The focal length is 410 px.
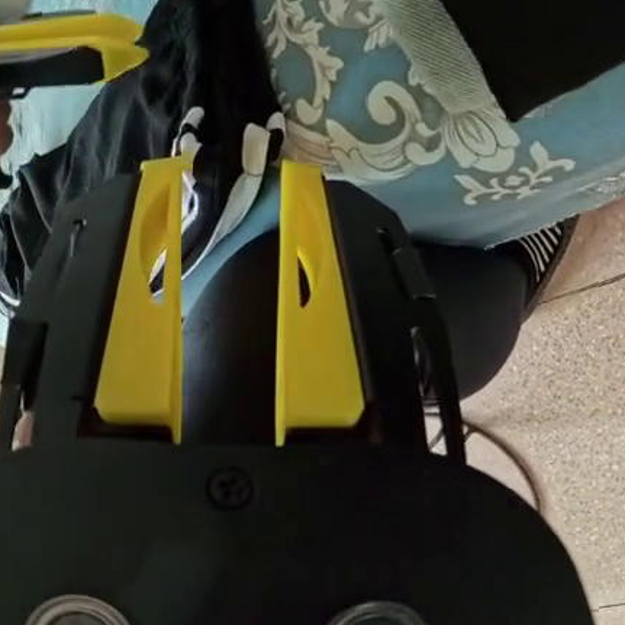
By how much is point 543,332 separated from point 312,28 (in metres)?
0.93

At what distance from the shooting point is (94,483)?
5.2 cm

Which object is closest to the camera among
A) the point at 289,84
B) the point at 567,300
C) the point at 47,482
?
the point at 47,482

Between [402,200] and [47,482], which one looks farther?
[402,200]

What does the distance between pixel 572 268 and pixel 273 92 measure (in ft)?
2.85

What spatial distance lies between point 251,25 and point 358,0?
0.11m

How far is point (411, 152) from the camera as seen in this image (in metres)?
0.26

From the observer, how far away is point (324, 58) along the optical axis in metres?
0.26

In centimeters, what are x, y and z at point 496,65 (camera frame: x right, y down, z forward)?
(7.2, -8.3, 12.4)

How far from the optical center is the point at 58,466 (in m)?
0.05

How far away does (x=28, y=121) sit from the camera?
95.6 cm

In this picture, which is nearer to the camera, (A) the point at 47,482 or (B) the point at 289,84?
(A) the point at 47,482

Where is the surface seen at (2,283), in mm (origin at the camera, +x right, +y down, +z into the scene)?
(-874, -24, 958)

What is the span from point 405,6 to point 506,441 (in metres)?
1.15

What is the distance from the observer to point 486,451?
1121mm

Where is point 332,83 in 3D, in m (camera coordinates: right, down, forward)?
(0.019, -0.158, 0.257)

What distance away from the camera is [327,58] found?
10.05 inches

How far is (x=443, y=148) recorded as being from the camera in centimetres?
25.1

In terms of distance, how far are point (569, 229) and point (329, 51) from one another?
2.533 ft

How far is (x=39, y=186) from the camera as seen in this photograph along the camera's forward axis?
66.0 cm

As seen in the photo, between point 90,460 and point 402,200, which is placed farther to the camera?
point 402,200

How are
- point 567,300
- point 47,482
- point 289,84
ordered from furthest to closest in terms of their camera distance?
point 567,300 > point 289,84 > point 47,482

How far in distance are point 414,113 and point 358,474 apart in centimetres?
24.0
